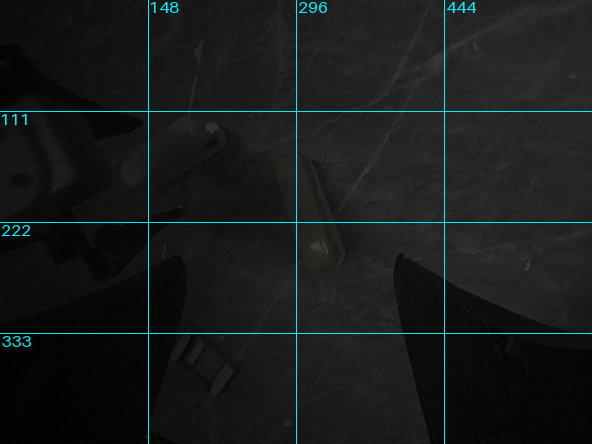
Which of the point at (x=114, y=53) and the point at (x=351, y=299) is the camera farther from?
the point at (x=114, y=53)
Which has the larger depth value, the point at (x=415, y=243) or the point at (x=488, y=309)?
the point at (x=415, y=243)
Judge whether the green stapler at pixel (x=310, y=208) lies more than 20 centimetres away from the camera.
yes
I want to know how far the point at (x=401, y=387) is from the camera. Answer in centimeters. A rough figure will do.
around 33 centimetres
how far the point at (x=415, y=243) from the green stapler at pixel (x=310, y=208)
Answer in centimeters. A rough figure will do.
around 10 centimetres
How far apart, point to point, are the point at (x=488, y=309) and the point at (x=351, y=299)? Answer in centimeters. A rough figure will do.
around 25 centimetres
